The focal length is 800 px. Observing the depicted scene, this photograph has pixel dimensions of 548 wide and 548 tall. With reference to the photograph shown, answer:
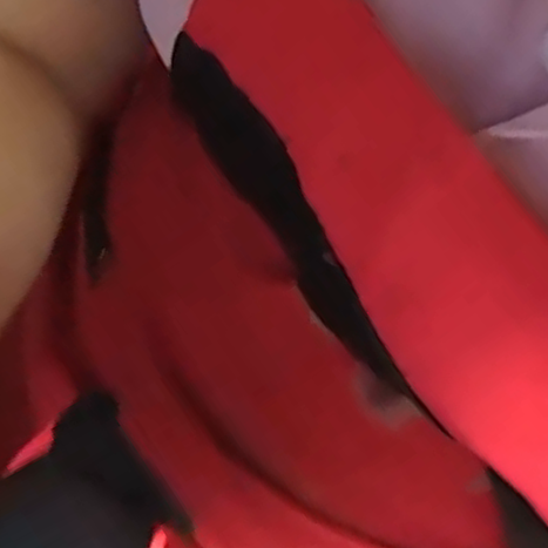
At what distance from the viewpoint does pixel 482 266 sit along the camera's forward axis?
7.75 inches

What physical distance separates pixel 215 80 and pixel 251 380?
0.401 ft

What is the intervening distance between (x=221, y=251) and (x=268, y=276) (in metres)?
0.032

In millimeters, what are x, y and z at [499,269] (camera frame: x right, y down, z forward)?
(53, 0, 196)

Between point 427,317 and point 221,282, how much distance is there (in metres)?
0.122

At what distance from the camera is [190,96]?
266mm

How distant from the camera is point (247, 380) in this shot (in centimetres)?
31.7

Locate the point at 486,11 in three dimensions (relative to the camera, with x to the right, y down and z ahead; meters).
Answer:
(0.049, -0.061, 0.199)

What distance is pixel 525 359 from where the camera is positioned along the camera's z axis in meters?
0.196

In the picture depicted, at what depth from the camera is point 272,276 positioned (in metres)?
0.279

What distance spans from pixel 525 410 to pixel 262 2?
0.121 m

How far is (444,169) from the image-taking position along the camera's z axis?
196 millimetres

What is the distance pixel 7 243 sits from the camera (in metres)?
0.291

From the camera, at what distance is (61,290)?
39.5 centimetres

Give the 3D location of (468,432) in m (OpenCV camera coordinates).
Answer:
(0.048, 0.040, 0.199)

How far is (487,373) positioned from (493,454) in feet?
0.066

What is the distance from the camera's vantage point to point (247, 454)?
1.083 feet
